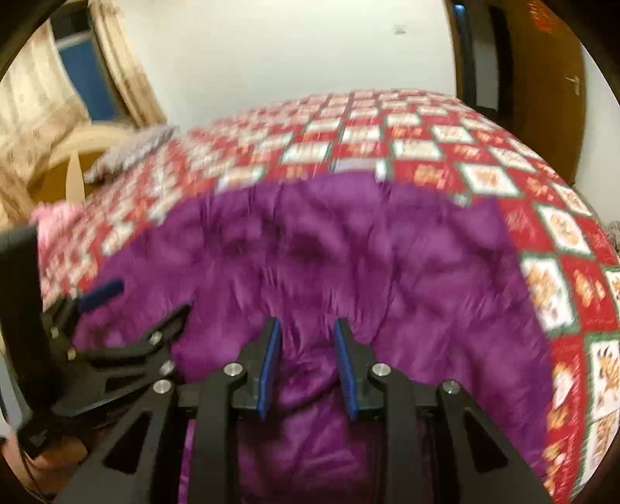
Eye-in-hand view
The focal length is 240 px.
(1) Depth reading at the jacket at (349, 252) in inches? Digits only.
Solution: 6.9
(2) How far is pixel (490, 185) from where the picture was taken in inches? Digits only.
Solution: 9.2
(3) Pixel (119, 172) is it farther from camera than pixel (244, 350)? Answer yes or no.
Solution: yes
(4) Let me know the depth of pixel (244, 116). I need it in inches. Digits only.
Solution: 37.4
